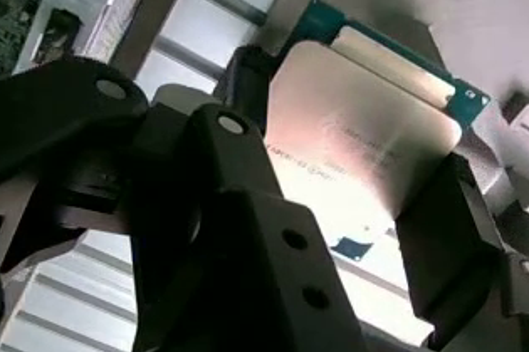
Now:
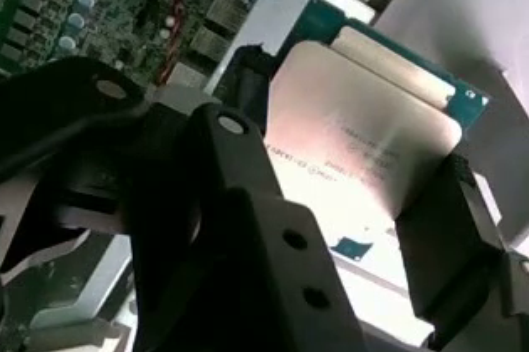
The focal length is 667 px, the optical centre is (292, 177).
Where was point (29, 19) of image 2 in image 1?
out of view
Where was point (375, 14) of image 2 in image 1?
out of view
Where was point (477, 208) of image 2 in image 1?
on the gripper
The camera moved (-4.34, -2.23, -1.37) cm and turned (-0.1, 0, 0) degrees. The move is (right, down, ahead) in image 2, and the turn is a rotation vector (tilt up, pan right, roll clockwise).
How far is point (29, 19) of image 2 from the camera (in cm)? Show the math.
Match in image 1: out of view, so can't triangulate
Depth by eye ≈ 33.0 cm
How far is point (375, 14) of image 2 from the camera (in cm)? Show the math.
Match in image 1: out of view, so can't triangulate
Depth by eye ≈ 35.6 cm
